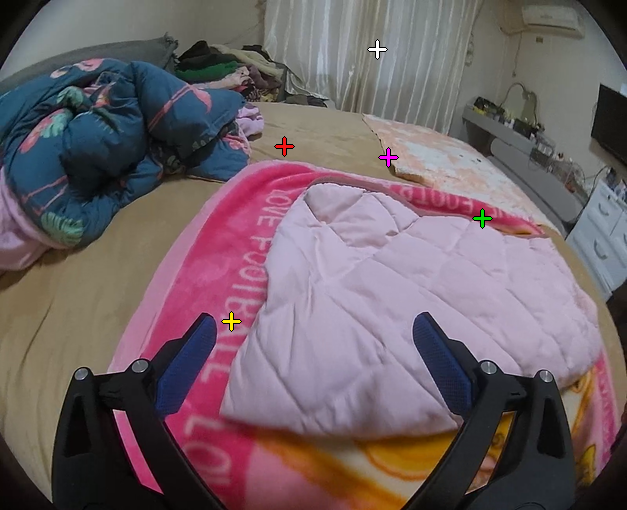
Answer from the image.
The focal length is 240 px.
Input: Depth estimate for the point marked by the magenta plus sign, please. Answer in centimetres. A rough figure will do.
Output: 73 cm
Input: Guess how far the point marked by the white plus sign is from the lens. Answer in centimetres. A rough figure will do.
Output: 170 cm
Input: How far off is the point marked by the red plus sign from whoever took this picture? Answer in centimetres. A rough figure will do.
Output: 73 cm
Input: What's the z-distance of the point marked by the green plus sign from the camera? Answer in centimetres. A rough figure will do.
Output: 48 cm
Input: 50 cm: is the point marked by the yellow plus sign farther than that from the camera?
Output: no
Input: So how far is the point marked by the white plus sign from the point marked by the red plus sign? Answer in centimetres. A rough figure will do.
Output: 203 cm
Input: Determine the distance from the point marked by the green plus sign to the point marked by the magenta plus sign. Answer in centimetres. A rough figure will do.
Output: 38 cm
